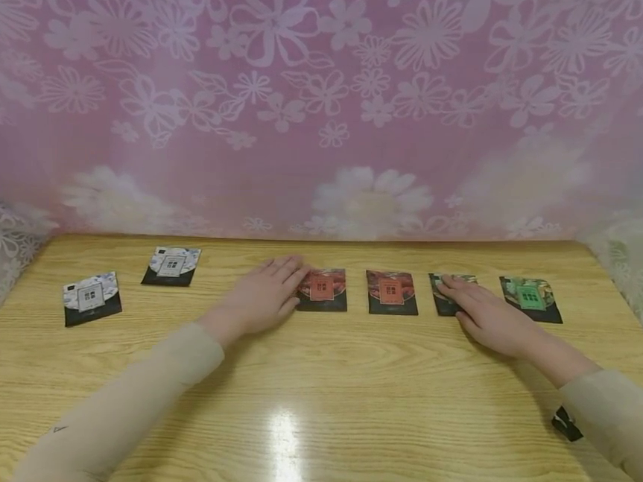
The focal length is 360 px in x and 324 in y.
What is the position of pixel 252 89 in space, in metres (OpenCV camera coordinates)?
(-0.073, -0.176, 0.380)

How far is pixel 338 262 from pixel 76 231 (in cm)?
47.4

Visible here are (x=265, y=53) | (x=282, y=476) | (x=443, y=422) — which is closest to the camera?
(x=265, y=53)

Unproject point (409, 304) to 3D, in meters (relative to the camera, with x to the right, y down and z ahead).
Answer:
(0.139, 0.112, 0.567)

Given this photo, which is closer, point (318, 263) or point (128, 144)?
point (128, 144)

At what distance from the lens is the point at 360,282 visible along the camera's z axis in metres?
0.591

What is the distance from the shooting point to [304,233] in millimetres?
611

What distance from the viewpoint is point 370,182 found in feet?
1.686

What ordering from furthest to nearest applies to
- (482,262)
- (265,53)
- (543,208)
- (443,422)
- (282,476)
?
(482,262), (543,208), (443,422), (282,476), (265,53)

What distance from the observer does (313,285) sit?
0.582 meters

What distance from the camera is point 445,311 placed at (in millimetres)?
565

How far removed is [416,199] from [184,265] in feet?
1.308

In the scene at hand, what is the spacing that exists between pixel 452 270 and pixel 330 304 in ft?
0.747

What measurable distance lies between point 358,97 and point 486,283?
0.399 m

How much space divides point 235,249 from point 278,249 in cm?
7.8

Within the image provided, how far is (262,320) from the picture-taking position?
48.6 centimetres

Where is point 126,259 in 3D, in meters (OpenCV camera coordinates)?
(-0.336, 0.035, 0.608)

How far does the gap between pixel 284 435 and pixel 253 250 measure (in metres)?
0.332

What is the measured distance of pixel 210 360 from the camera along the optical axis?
399 mm

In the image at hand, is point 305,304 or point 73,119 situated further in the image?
point 305,304

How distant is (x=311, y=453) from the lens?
0.419m

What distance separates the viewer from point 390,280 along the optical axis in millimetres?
590

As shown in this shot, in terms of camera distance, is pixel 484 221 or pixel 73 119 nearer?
pixel 73 119
